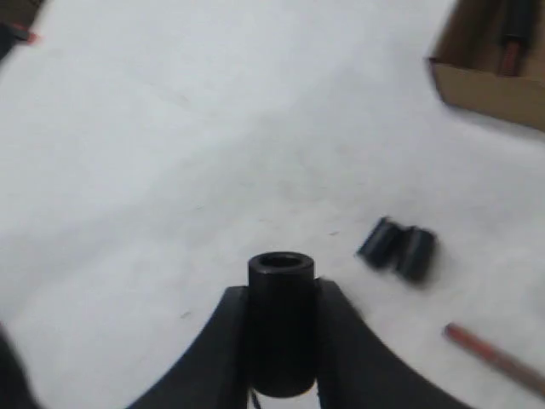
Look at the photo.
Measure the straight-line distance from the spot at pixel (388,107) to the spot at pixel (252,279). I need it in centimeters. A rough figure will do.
20cm
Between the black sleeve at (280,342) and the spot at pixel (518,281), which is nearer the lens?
That's the black sleeve at (280,342).
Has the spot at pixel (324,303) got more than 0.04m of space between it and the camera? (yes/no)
yes
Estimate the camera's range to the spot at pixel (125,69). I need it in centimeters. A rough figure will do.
About 36cm from the camera.
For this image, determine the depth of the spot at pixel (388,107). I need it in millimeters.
Maybe 267mm.
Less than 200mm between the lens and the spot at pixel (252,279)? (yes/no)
yes
